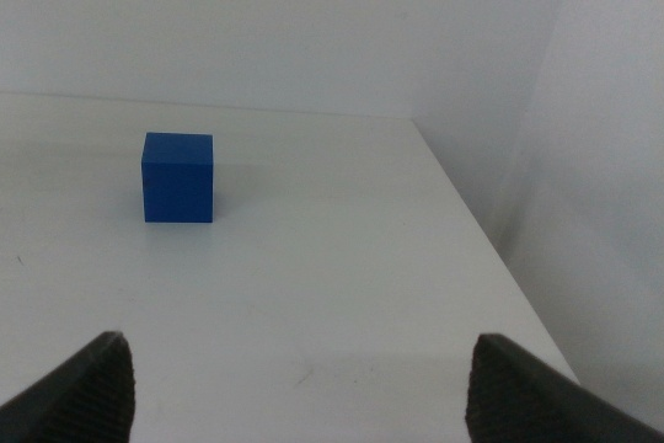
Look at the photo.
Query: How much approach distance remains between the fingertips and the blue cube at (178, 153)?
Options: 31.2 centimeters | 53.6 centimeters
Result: 31.2 centimeters
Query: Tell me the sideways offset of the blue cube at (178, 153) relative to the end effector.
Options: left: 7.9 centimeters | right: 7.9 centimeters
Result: left: 7.9 centimeters
